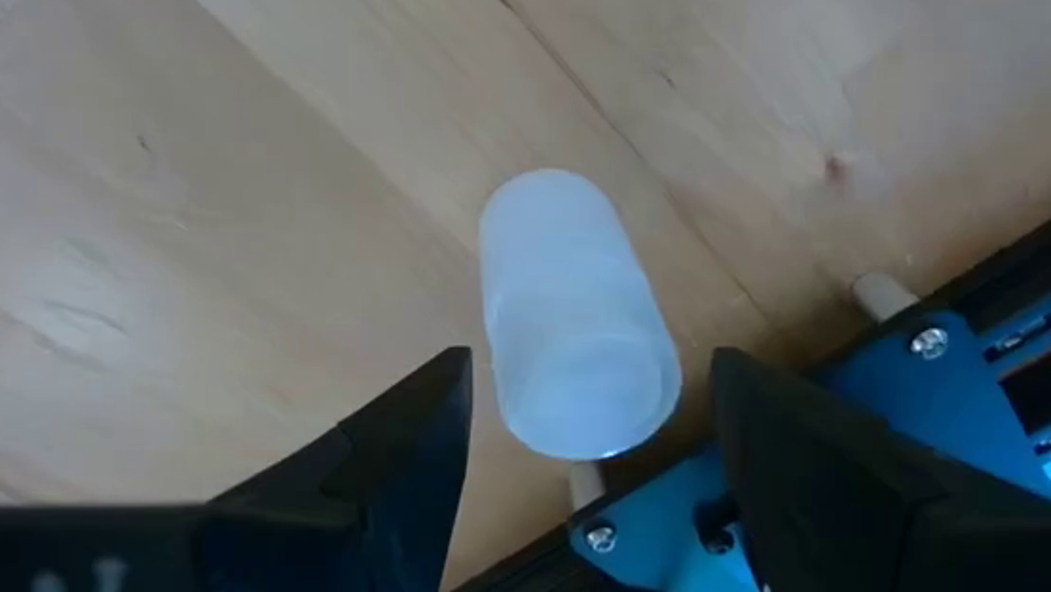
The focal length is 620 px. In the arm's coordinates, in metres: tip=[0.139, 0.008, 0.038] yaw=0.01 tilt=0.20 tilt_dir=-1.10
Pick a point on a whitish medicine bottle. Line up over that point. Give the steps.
Whitish medicine bottle: pixel (568, 291)
Spot straight below the gripper: (596, 374)
Gap right in the image ≈ -0.005 m
Gap up in the image ≈ 0.013 m
Image right, in the arm's axes = (cos(yaw), sin(yaw)) = (cos(0.01), sin(0.01)) = (1.000, 0.010)
Image up, in the arm's axes = (-sin(yaw), cos(yaw)) = (-0.010, 1.000)
Move = gap right · image right + gap up · image up = -0.005 · (1.000, 0.010) + 0.013 · (-0.010, 1.000) = (-0.005, 0.013) m
New position = tip + move = (0.139, 0.008) + (-0.005, 0.013) = (0.134, 0.021) m
Distance to move = √((-0.005)² + 0.013²) = 0.014 m
Lined up to begin with (within 0.02 m)? 0.014 < 0.02, so yes
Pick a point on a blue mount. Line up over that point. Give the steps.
Blue mount: pixel (995, 403)
Spot straight below the gripper: (596, 374)
Gap right in the image ≈ 0.117 m
Gap up in the image ≈ -0.045 m
Image right, in the arm's axes = (cos(yaw), sin(yaw)) = (cos(0.01), sin(0.01)) = (1.000, 0.010)
Image up, in the arm's axes = (-sin(yaw), cos(yaw)) = (-0.010, 1.000)
Move = gap right · image right + gap up · image up = 0.117 · (1.000, 0.010) + (-0.045) · (-0.010, 1.000) = (0.117, -0.044) m
New position = tip + move = (0.139, 0.008) + (0.117, -0.044) = (0.256, -0.036) m
Distance to move = √(0.117² + (-0.044)²) = 0.125 m
Lined up to begin with (within 0.02 m)? 0.125 ≥ 0.02, so no
